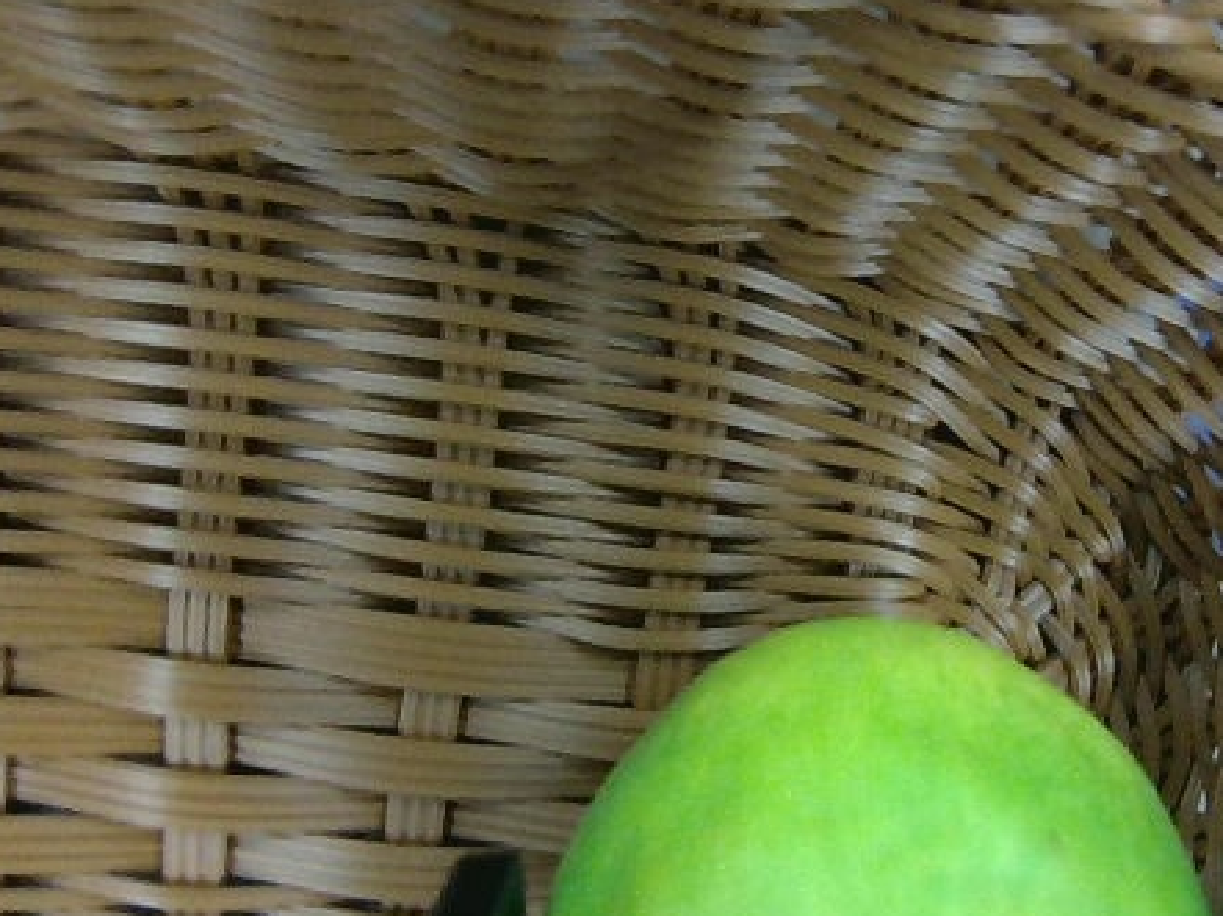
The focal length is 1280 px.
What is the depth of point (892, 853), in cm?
13.6
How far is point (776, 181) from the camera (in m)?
0.180
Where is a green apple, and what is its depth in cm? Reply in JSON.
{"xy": [875, 867], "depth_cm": 13.5}
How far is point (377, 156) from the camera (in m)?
0.180
